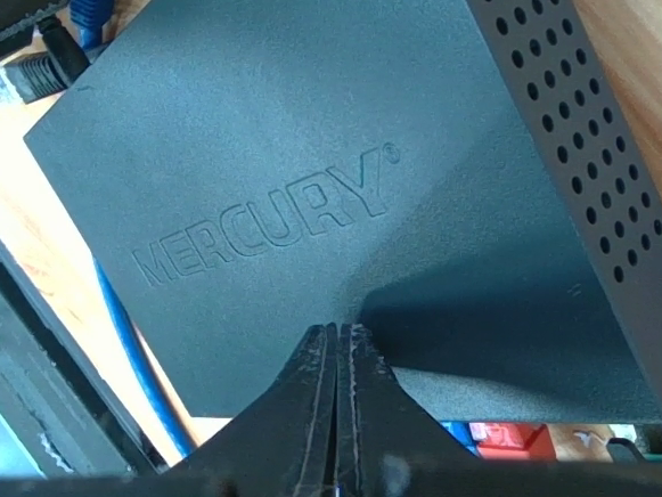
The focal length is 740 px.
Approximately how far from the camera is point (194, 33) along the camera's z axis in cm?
13.8

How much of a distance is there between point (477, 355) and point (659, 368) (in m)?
0.030

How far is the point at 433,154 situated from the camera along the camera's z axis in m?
0.112

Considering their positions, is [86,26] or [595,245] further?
[86,26]

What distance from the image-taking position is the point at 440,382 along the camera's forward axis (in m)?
0.136

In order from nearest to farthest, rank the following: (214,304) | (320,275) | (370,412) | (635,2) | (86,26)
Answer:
(370,412) < (635,2) < (320,275) < (214,304) < (86,26)

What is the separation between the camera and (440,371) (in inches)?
5.31

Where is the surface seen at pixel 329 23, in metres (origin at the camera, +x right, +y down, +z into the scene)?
(0.000, -0.035, 0.114)

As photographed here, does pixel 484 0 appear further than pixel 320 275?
No

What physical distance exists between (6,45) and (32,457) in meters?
0.326

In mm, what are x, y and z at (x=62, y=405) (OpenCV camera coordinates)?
(-140, 82, 384)

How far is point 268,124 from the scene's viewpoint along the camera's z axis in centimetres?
13.6

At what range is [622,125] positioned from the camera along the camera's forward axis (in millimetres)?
110

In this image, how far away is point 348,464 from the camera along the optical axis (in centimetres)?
7.8

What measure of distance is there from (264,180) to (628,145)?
6.7 cm

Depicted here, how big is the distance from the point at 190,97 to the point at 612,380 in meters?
0.095

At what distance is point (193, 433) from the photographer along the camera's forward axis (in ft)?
0.983
